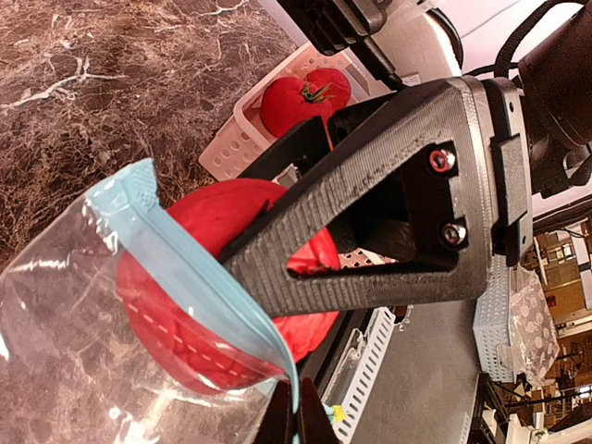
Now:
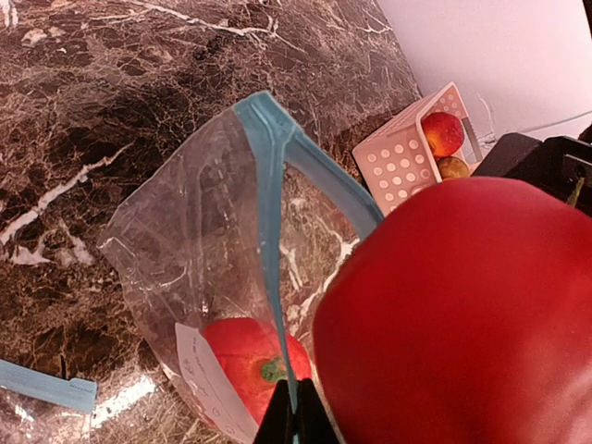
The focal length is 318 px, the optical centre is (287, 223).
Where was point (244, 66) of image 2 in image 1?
[52, 129]
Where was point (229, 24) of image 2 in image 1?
[32, 92]
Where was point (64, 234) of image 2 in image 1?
out of view
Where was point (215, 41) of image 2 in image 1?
[19, 119]
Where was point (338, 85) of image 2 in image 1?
[173, 93]
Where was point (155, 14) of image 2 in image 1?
out of view
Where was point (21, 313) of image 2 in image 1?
out of view
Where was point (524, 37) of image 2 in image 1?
out of view
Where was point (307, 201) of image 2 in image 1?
hidden
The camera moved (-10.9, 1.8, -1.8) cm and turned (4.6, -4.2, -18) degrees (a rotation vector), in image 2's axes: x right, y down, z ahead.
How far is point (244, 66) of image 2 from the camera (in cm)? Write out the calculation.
In image 1: (52, 129)
Lens distortion: too large to triangulate
Depth by eye ≈ 23.7 cm
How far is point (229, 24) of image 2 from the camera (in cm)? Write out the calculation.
In image 1: (32, 92)
Lens distortion: too large to triangulate
Depth by eye ≈ 23.4 cm
